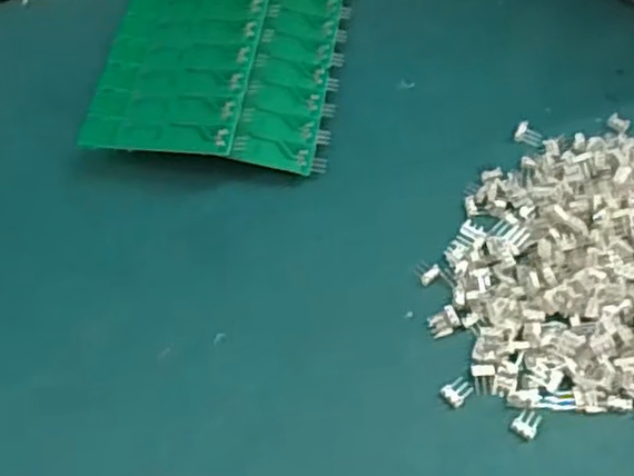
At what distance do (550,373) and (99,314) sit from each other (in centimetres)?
16.3

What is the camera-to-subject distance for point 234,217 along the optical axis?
299mm

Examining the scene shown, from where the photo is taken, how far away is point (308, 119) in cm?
30.8

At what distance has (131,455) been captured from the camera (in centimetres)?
25.6

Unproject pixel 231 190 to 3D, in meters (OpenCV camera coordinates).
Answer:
(-0.035, -0.019, 0.305)

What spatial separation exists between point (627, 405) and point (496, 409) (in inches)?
1.70

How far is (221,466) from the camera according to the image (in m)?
0.255

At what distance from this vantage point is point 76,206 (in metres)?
0.308

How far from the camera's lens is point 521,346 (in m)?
0.263

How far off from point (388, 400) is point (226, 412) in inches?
2.23

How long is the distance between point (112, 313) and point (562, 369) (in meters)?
0.162

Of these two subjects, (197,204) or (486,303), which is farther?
(197,204)

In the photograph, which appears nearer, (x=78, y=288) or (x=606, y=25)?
(x=78, y=288)

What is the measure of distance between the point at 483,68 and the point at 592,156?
65mm

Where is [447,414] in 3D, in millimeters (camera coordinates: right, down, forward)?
(44, 60, 260)

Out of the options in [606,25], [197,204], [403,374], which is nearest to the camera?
[403,374]

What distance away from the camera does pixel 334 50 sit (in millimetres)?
330

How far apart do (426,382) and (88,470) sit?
119 millimetres

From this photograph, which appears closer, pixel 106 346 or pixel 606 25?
pixel 106 346

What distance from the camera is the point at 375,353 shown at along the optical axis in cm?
27.2

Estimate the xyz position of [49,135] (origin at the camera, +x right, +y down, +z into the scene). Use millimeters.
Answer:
(-118, -45, 325)

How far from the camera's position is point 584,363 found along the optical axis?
26.0 centimetres

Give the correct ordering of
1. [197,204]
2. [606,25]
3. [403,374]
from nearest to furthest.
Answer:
1. [403,374]
2. [197,204]
3. [606,25]
